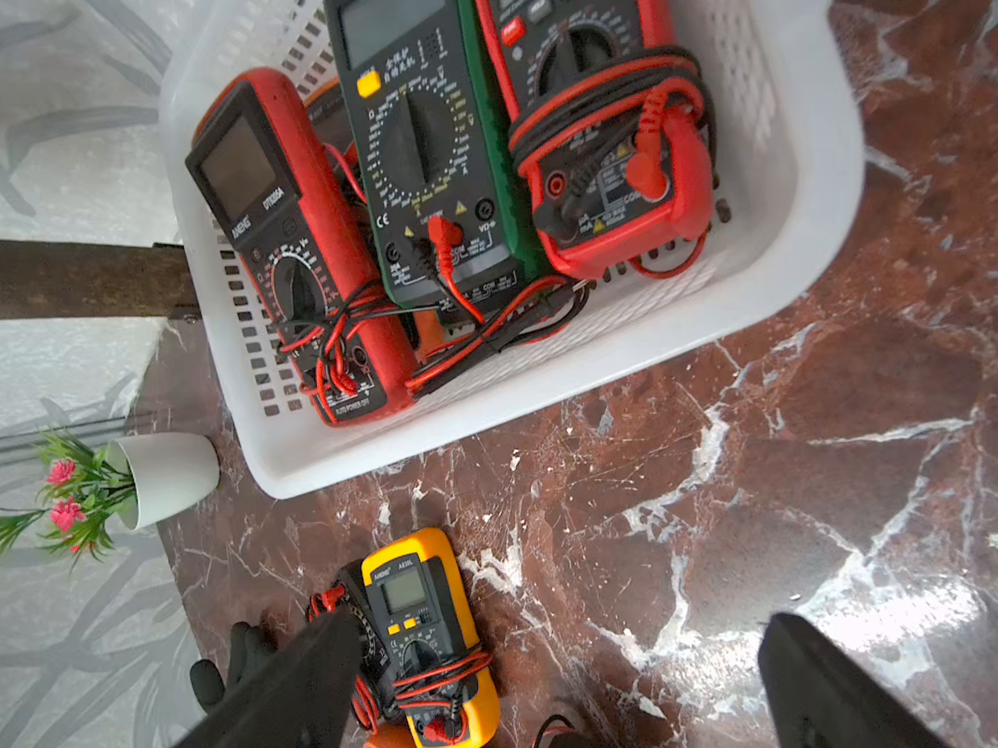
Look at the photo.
- In a coordinate system for this image where y increases upward, would the orange-cased multimeter at (x=605, y=97) get a lower y value than the yellow-cased multimeter at (x=412, y=572)?
- no
- From the camera's view, which side of the orange-cased multimeter at (x=605, y=97) faces away from the yellow-cased multimeter at (x=412, y=572), right or left, so a sideways reach there won't hit the yellow-cased multimeter at (x=412, y=572)?
- right
- Sorting objects by depth in ascending order, with depth measured from the camera, which comes first, the yellow-cased multimeter at (x=412, y=572) or the orange-cased multimeter at (x=605, y=97)?
- the orange-cased multimeter
- Which direction in the picture, right or left, would the yellow-cased multimeter at (x=412, y=572) travel if it were pushed directly toward the gripper?
- right
